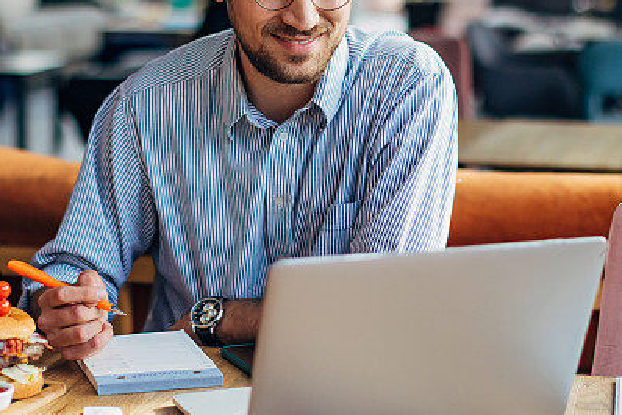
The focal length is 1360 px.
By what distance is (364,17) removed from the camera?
13.4 meters

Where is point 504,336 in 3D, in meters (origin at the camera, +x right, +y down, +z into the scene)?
(0.21, 0.14, 1.49)

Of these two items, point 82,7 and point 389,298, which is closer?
point 389,298

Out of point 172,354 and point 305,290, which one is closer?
point 305,290

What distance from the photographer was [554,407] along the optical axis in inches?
63.5

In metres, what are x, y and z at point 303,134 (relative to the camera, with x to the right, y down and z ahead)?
(-0.01, -0.12, 2.18)

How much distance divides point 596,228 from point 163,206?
1124 mm

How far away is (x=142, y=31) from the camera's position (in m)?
9.15

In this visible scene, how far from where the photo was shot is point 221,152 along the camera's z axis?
219 centimetres

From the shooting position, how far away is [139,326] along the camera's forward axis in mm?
3533

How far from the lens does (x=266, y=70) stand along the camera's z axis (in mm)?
2119

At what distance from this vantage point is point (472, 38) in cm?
700

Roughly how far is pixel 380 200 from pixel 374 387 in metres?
0.64

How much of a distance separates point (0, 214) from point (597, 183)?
1.44m

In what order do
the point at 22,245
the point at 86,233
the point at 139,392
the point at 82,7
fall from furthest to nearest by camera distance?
the point at 82,7 > the point at 22,245 > the point at 86,233 > the point at 139,392

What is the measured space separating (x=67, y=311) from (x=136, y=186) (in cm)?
42

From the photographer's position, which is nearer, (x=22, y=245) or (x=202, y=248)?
(x=202, y=248)

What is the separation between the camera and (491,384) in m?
1.55

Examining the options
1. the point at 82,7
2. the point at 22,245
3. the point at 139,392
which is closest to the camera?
the point at 139,392

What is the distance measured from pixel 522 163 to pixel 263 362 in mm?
2388

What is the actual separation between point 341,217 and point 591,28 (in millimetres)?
6041

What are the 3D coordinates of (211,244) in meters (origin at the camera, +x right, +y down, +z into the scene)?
(-0.16, 0.06, 2.19)

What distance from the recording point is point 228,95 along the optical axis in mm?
2200
